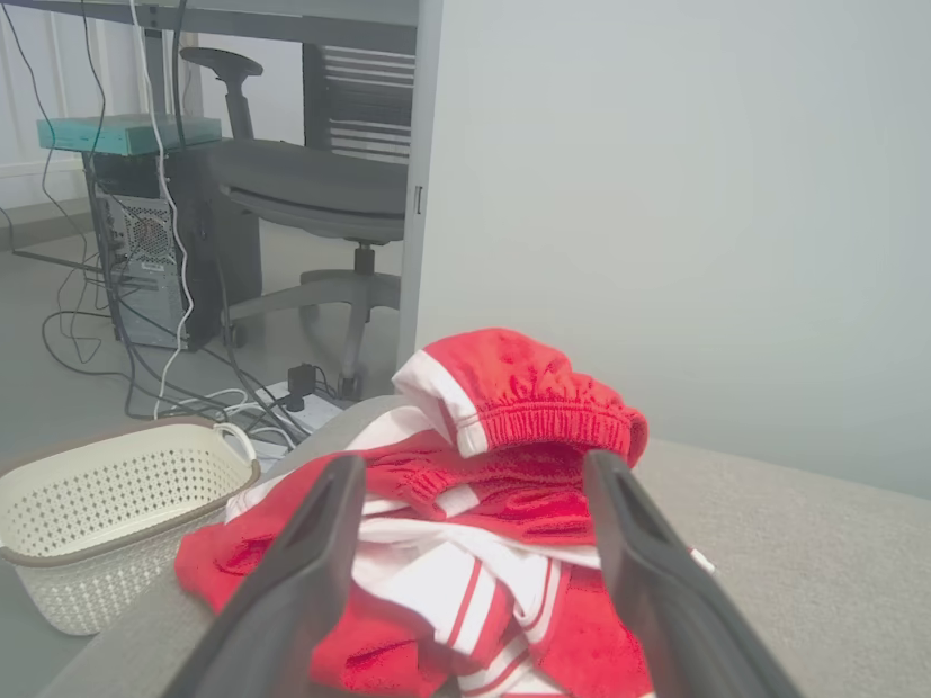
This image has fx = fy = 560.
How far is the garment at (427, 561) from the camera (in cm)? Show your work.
Physical size ~ 15.3 cm
Edge pixels: (412, 697), (454, 336)
Size in pixels = sqrt((454 - 412)**2 + (697 - 336)**2) = 363 px
Depth = focal length * physical size / size in pixels = 560 * 15.3 / 363 = 23.6 cm
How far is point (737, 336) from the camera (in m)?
0.671
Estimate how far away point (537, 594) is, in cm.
24.3
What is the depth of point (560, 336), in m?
0.725
